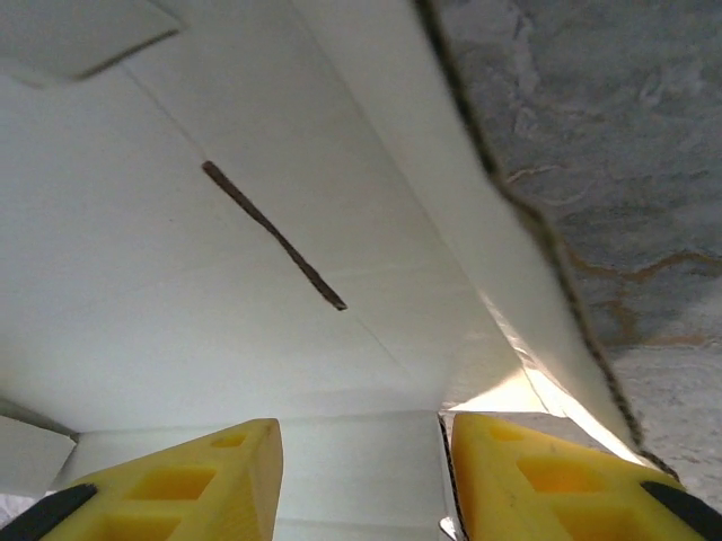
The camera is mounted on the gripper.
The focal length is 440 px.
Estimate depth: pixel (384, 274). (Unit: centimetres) ~10.2 centimetres.
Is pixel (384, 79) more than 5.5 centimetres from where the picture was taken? Yes.
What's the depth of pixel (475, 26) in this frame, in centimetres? ~7.0 centimetres.
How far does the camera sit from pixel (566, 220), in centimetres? ~7.8 centimetres.
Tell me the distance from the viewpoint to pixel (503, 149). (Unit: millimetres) ~77 millimetres.
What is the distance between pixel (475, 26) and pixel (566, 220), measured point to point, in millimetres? ~36 millimetres.
